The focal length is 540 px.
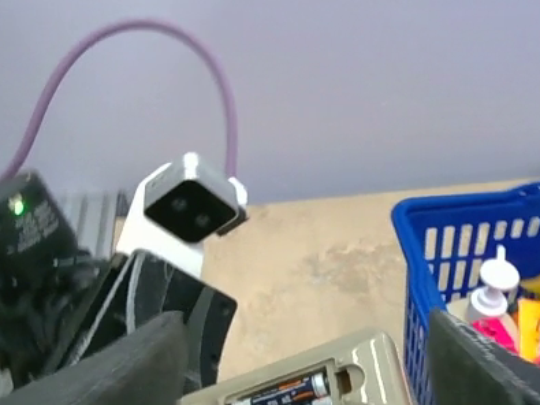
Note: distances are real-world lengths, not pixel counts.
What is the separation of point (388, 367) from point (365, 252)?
49.9 cm

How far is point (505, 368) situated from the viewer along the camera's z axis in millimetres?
94

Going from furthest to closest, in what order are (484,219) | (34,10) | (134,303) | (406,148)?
(406,148) → (34,10) → (484,219) → (134,303)

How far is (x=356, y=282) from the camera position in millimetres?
654

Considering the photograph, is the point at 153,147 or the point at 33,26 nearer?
the point at 33,26

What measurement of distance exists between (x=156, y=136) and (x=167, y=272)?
0.481m

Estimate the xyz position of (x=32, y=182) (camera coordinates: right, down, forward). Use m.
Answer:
(-0.141, -0.011, 0.333)

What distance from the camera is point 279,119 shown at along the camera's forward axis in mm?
739

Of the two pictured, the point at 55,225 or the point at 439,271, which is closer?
the point at 55,225

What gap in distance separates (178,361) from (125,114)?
2.026ft

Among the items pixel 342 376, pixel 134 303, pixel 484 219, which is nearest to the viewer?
pixel 342 376

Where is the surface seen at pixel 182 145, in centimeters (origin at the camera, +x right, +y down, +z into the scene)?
(-11.9, -7.6, 75.9)

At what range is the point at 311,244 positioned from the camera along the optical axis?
0.710m

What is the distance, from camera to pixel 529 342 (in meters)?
0.476

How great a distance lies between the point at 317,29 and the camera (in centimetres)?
66.6

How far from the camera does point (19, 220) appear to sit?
12.71 inches

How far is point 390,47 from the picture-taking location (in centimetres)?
68.9

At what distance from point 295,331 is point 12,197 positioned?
364 mm

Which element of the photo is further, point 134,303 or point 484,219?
point 484,219

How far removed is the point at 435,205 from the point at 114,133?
1.500 feet

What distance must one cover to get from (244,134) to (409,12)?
0.852 ft

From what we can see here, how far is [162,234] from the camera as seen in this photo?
1.031 feet

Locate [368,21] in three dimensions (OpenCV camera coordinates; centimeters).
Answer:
(12.0, -21.8, 66.6)
